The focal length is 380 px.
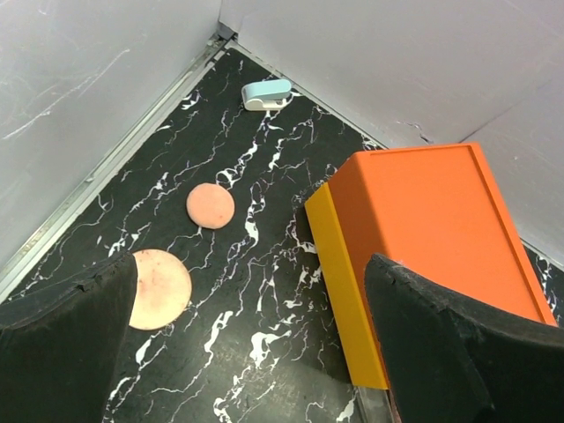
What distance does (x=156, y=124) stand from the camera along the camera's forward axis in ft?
1.606

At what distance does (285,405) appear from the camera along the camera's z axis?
16.56 inches

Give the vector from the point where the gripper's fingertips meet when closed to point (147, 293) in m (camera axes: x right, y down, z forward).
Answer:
(-0.133, 0.070, 0.254)

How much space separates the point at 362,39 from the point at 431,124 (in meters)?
0.156

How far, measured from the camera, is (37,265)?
39.0cm

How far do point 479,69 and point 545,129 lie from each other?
0.115 meters

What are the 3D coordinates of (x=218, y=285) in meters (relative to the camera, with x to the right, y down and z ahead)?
(-0.076, 0.087, 0.443)

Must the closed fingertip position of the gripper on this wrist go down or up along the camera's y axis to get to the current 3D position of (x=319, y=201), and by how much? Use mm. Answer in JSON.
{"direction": "up", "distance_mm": 31}

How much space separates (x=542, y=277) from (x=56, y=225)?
683 millimetres

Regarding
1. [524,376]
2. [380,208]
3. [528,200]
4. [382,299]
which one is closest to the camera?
[524,376]

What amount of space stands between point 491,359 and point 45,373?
9.3 cm

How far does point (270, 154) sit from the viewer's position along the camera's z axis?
52.8 cm

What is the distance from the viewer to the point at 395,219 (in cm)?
37.2

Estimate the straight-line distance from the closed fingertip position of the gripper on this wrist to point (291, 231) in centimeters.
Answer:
35.0

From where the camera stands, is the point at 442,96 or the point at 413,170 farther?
the point at 442,96

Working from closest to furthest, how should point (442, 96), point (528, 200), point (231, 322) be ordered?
1. point (231, 322)
2. point (442, 96)
3. point (528, 200)

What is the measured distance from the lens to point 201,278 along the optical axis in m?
0.440

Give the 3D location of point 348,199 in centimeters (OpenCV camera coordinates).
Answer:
(6.9, -1.2, 40.8)

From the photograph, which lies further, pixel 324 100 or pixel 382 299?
pixel 324 100

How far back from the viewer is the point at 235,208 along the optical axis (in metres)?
0.484

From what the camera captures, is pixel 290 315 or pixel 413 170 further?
pixel 290 315

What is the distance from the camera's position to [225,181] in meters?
0.492

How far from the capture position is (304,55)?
0.558 metres

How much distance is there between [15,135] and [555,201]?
663mm

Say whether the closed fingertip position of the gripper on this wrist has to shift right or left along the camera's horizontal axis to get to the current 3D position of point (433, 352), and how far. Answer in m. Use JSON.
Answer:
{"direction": "right", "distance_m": 0.050}

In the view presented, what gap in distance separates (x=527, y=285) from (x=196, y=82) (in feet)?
1.536

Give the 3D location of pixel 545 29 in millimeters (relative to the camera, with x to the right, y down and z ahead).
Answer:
(270, -187, 409)
